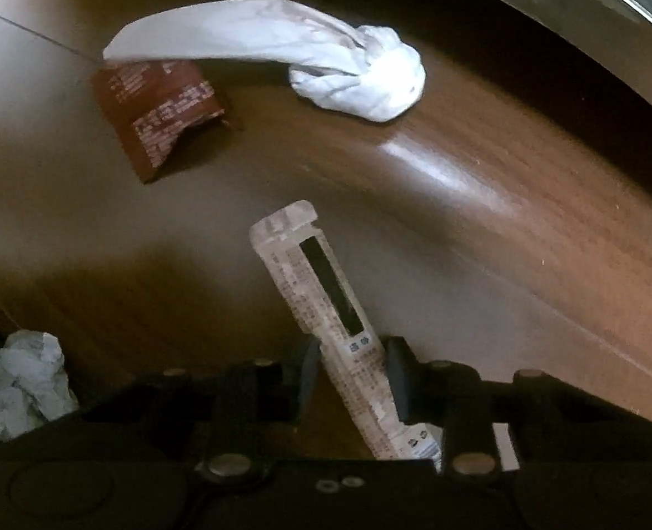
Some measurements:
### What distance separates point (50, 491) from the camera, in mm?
44 mm

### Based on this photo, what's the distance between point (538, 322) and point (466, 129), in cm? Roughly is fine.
10 cm

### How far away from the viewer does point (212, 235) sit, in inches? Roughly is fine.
7 in

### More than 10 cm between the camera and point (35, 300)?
Yes

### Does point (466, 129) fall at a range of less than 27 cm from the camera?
Yes

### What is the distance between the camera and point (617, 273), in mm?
172 mm

